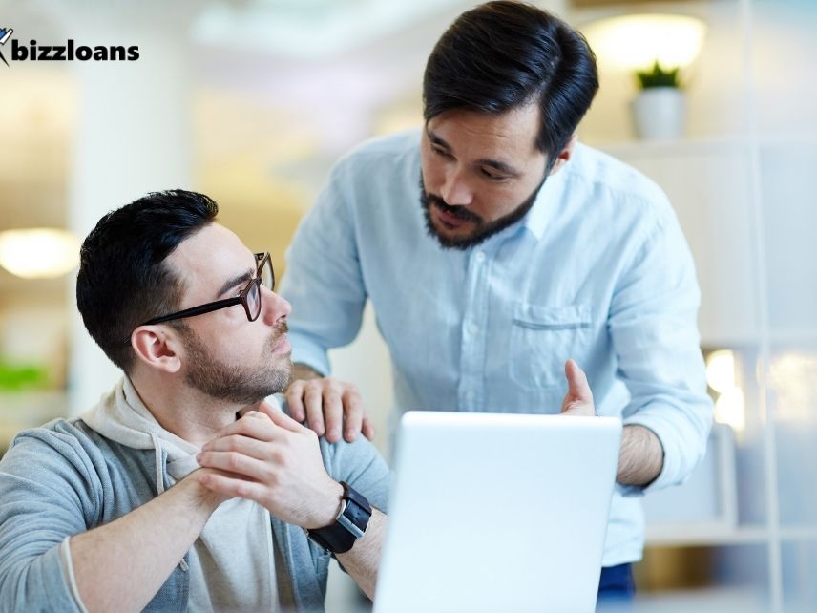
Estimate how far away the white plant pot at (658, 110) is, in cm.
275.4
